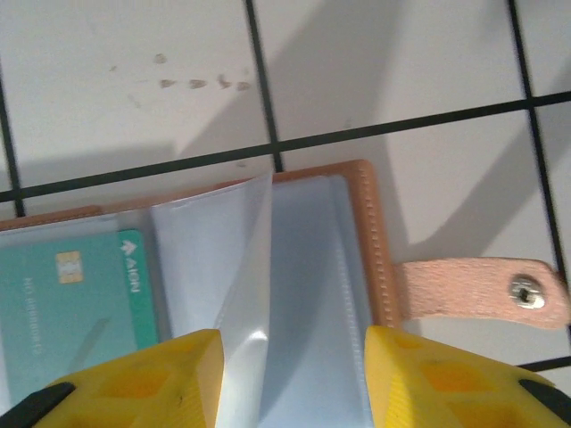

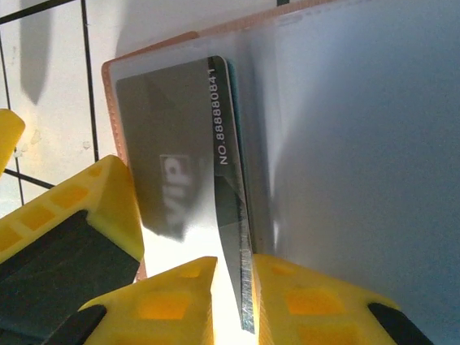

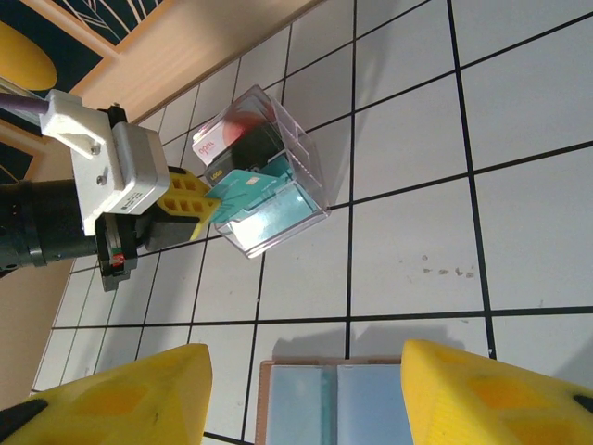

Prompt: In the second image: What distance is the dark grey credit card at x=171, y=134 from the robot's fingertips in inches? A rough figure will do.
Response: 2 inches

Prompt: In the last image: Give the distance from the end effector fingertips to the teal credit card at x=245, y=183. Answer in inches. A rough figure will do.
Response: 9 inches

